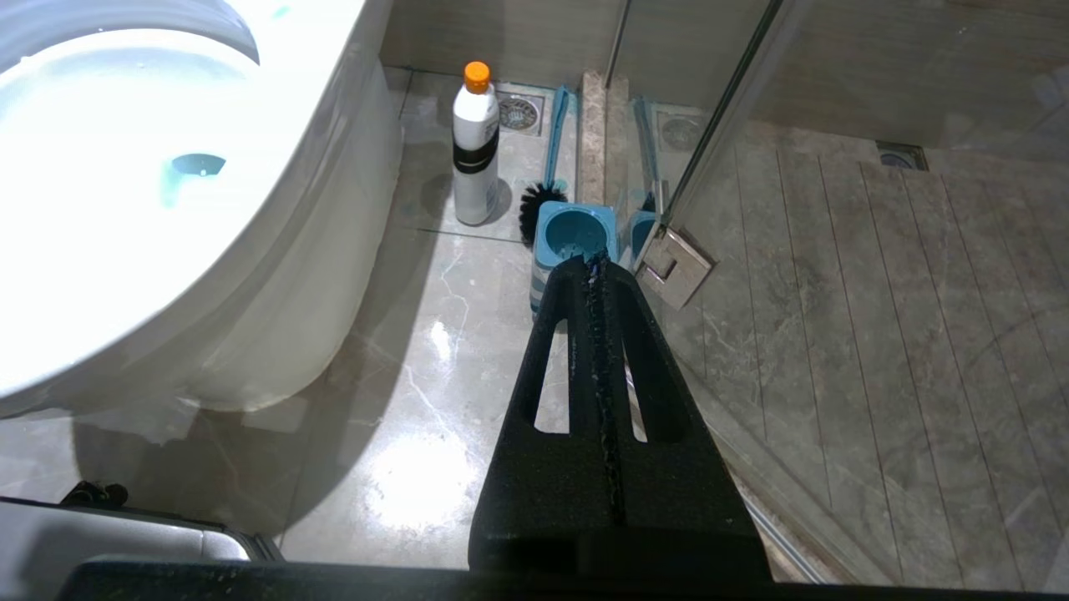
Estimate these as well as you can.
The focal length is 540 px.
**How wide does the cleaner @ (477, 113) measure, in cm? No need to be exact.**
6

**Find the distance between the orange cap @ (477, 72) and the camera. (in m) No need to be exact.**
0.67

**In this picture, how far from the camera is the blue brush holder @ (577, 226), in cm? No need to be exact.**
72

